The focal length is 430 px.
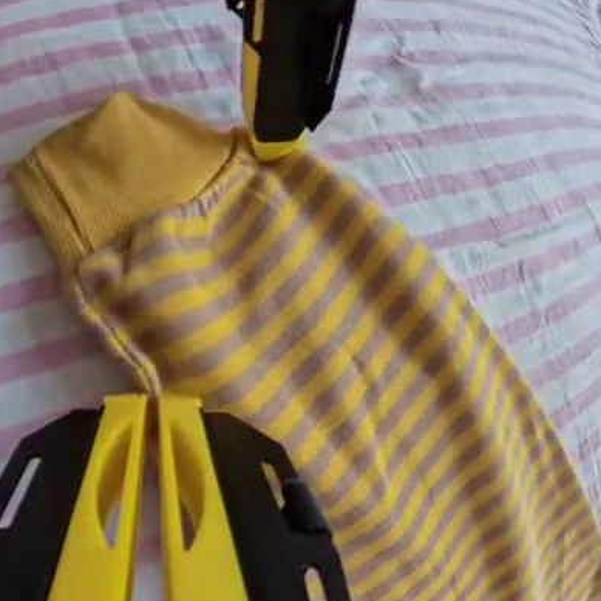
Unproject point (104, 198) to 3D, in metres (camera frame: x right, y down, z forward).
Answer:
(-0.095, -0.056, 0.206)

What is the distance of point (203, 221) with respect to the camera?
22.9 centimetres

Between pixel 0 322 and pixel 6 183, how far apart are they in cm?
8.0

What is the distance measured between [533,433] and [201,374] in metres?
0.241

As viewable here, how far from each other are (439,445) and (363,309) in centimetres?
9.2

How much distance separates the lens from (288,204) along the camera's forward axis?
251 millimetres

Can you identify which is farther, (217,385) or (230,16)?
(230,16)

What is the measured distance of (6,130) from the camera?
0.208m

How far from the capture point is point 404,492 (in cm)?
23.6

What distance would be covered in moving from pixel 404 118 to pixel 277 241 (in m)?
0.166

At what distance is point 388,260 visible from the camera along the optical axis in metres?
0.259

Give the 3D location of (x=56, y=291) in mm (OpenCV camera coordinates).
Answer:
(-121, -9, 197)

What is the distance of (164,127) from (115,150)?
0.033 m

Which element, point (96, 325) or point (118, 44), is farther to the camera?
point (118, 44)

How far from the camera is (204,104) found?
262mm

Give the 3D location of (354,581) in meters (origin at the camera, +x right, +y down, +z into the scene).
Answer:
(0.040, 0.151, 0.215)

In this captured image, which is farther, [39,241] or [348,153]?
[348,153]

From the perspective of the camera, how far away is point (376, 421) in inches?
9.40

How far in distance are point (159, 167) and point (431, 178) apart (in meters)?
0.194

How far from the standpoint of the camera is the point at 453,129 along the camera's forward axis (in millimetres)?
348

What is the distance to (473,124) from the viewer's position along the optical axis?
36.3 centimetres
